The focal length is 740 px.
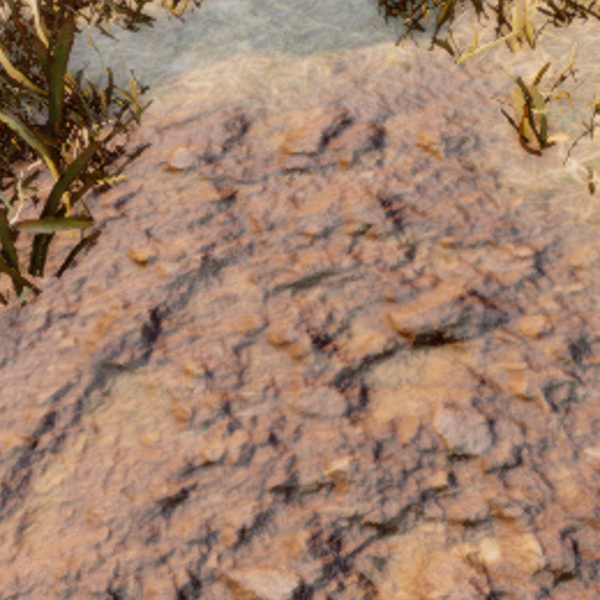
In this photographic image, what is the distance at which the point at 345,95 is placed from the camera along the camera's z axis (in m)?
4.38

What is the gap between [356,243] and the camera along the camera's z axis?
3386 millimetres

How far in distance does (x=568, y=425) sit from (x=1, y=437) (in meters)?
2.02

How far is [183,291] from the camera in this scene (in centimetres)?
321

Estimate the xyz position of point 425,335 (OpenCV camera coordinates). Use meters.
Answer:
(0.48, 0.15, 2.91)

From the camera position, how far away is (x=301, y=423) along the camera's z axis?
260 centimetres

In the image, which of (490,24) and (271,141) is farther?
(490,24)

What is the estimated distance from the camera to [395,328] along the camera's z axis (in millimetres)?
2951

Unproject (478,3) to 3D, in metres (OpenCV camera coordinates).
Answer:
(1.06, -1.77, 4.78)

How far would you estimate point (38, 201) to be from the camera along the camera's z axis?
12.6 ft

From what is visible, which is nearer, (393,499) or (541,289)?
(393,499)

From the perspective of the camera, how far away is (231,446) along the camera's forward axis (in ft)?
8.32

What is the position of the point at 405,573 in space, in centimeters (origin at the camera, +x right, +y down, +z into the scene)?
(30, 81, 213)

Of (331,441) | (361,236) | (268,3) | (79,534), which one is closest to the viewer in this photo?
(79,534)

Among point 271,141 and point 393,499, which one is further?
point 271,141

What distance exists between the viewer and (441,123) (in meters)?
4.06

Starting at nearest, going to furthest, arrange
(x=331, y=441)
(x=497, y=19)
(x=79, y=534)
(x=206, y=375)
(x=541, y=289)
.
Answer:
(x=79, y=534) < (x=331, y=441) < (x=206, y=375) < (x=541, y=289) < (x=497, y=19)

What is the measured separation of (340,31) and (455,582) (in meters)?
3.83

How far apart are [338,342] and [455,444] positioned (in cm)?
64

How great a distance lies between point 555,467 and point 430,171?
1.78m

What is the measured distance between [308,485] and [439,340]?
2.76 ft

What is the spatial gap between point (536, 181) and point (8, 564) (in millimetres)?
2822

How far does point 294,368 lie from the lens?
9.25 feet
